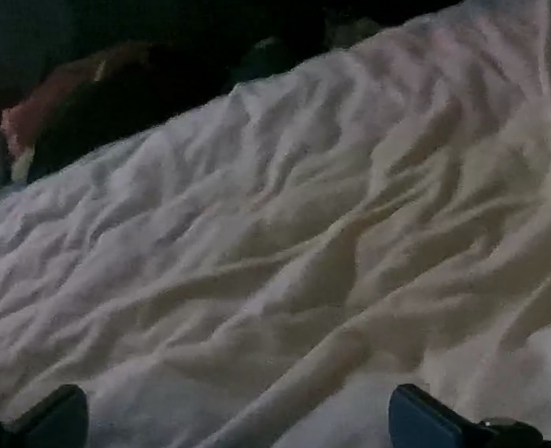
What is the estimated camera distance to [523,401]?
0.18m

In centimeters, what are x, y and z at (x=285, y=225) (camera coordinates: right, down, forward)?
(0.6, 0.1, 37.3)

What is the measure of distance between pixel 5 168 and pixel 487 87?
1204mm

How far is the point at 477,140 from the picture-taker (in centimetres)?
39.1

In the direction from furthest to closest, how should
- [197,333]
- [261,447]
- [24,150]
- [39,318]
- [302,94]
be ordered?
1. [24,150]
2. [302,94]
3. [39,318]
4. [197,333]
5. [261,447]

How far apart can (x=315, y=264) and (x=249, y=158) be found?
0.622 feet

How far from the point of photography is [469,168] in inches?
14.10

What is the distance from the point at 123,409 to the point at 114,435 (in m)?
0.02

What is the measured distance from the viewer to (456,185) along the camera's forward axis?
0.35 m

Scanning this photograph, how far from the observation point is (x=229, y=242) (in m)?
0.37

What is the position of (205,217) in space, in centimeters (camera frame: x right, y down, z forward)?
(-5.0, -0.5, 41.6)

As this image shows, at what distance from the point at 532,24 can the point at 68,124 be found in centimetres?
89.3

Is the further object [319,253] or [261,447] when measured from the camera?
[319,253]

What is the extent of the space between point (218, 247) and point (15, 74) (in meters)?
1.28

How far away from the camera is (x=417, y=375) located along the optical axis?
0.22 metres

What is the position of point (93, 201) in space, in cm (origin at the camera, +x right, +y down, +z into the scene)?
(-15.9, -2.1, 49.6)

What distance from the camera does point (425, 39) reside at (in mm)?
603

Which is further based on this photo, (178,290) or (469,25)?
(469,25)

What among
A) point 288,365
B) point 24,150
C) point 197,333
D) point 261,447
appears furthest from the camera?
point 24,150

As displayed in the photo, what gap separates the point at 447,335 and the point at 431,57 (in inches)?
15.27

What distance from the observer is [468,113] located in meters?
0.43

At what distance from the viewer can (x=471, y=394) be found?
0.635ft

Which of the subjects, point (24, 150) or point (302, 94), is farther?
point (24, 150)
